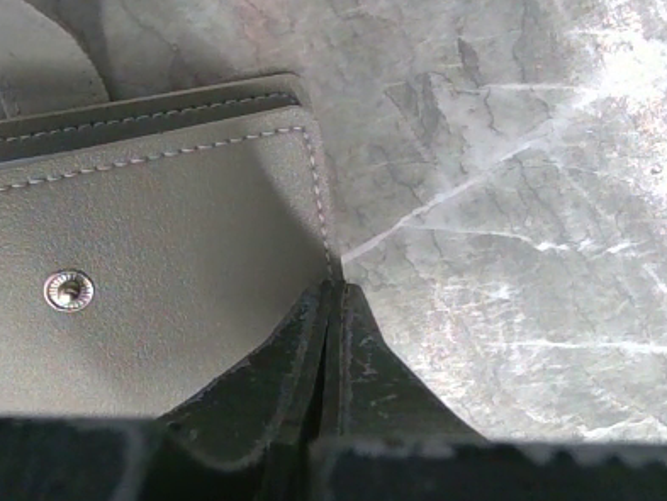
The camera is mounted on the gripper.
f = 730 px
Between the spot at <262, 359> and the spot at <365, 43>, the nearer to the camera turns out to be the spot at <262, 359>.
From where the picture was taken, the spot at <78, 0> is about 14.3 cm away.
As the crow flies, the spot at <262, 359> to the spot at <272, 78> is 6.7 cm.
